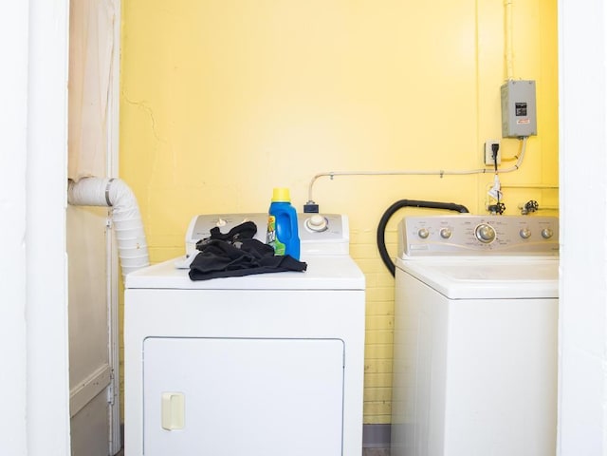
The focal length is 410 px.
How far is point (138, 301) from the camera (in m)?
1.038
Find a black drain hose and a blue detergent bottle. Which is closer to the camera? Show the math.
Black drain hose: pixel (392, 213), depth ≈ 173.6 cm
Blue detergent bottle: pixel (283, 224), depth ≈ 128.9 cm
Comparison: 128.9 < 173.6
Closer to the camera: blue detergent bottle
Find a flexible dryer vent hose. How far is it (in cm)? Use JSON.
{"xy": [119, 216], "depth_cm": 147.0}
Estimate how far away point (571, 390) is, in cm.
78.6
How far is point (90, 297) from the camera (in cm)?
153.8
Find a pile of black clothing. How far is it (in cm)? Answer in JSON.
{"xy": [238, 256], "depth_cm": 110.4}
